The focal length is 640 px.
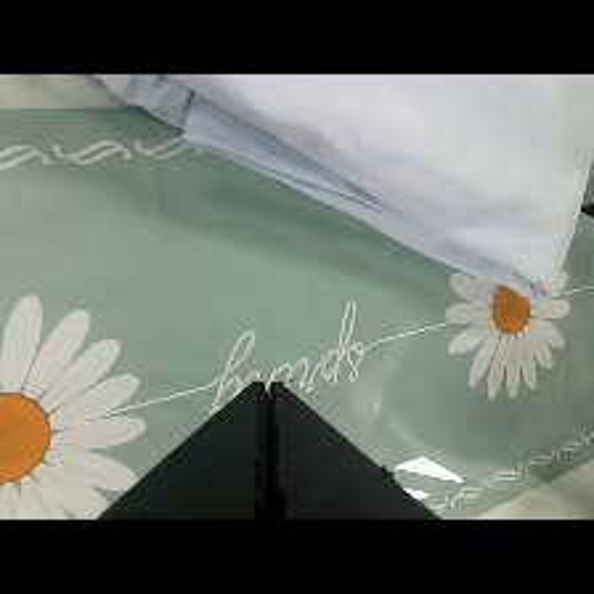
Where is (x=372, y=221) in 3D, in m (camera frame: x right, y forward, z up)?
(0.052, 0.349, 0.047)

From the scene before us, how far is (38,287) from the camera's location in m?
0.263

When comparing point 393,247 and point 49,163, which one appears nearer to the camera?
point 49,163

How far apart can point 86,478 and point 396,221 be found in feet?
0.688

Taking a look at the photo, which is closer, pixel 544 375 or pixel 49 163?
pixel 49 163

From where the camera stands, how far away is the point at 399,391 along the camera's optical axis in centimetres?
37.0

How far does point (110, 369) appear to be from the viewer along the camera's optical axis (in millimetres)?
282

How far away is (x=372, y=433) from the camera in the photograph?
1.189 ft

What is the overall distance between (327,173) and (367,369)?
0.110 m

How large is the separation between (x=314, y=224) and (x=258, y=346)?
0.228 ft

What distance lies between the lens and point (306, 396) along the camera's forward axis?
0.337 meters

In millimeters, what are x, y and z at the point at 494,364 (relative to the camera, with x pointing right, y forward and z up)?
(140, 409, -37)

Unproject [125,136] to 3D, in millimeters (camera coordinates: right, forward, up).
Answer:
(-66, 277, 74)

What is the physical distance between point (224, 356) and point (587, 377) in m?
0.295

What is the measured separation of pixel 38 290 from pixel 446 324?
0.235 metres

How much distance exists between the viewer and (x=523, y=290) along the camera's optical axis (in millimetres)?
405

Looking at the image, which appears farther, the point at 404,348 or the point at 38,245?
the point at 404,348

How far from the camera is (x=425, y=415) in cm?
38.2

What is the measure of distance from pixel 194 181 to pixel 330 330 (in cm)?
10.7

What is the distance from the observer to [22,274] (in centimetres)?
26.0

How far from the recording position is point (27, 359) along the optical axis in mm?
263
